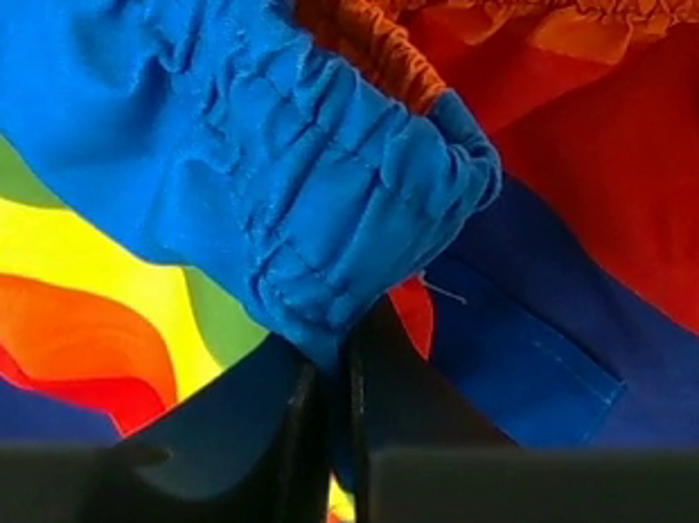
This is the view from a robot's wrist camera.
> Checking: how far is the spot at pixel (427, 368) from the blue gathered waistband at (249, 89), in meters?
0.049 m
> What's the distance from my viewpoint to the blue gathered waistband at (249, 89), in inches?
4.9 in
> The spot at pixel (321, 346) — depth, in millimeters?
112 mm
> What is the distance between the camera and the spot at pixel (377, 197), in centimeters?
11.8 cm
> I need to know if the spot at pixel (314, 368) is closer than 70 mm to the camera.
no
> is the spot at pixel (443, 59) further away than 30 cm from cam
no
